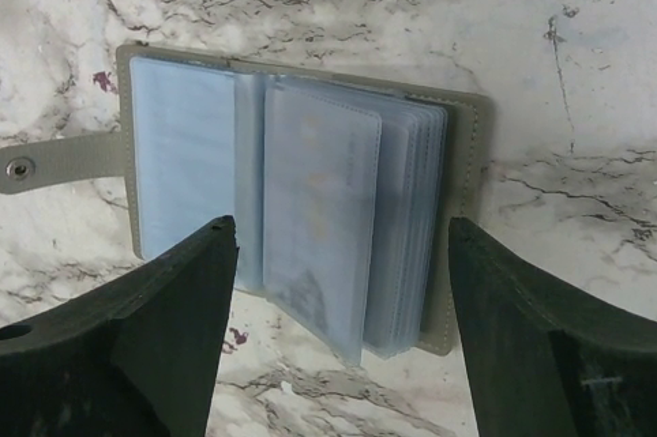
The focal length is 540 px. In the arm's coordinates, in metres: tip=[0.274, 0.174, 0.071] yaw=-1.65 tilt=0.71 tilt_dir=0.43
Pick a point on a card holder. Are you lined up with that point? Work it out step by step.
Card holder: at (149, 153)
Spot straight below the gripper: (384, 193)
Error right in the picture ≈ -0.111 m
Error up in the picture ≈ 0.003 m
Picture right, in the arm's axes = (cos(yaw), sin(yaw)) = (cos(-1.65), sin(-1.65)) = (-0.079, -0.997)
Picture up, in the arm's axes = (-sin(yaw), cos(yaw)) = (0.997, -0.079)
Move = error right × picture right + error up × picture up = -0.111 × (-0.079, -0.997) + 0.003 × (0.997, -0.079) = (0.012, 0.110) m
Goal = tip + move = (0.274, 0.174) + (0.012, 0.110) = (0.286, 0.284) m
Distance to move = √(0.012² + 0.110²) = 0.111 m
Lined up (within 0.02 m)? 0.111 ≥ 0.02, so no
